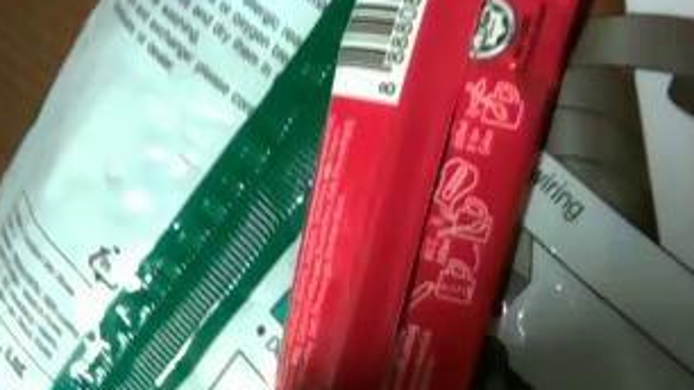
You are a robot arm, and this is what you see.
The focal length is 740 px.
Is the spot at pixel <164, 359> further away from the camera than the spot at pixel <402, 180>? -> yes
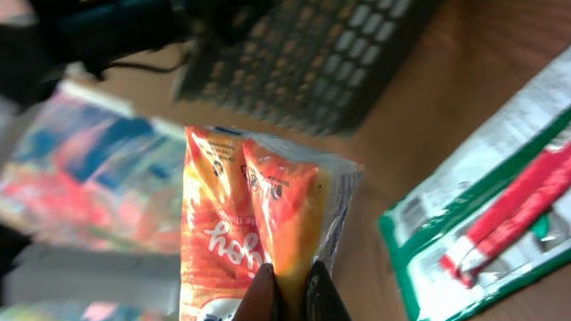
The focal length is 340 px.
Is the spot at pixel <95, 218> further away from the camera than the spot at pixel <258, 0>? -> yes
